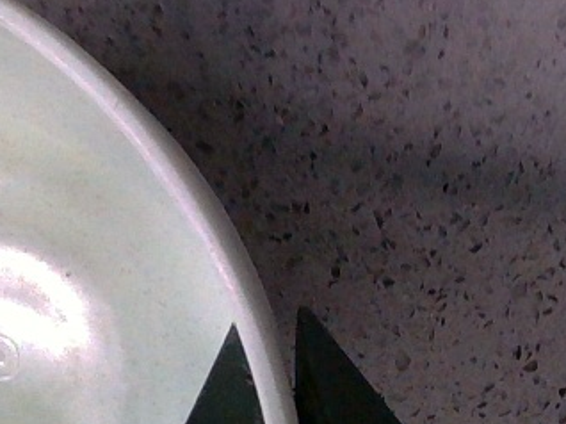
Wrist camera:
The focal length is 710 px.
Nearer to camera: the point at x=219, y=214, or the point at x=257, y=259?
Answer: The point at x=219, y=214.
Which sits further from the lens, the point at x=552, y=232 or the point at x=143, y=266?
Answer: The point at x=552, y=232.
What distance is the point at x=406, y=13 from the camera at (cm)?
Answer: 16.0 centimeters.
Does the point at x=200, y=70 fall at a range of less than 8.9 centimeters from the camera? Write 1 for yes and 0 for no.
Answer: 0
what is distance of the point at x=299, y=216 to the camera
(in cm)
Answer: 15.8 centimeters.
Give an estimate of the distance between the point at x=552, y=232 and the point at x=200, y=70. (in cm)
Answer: 8.4 centimeters.
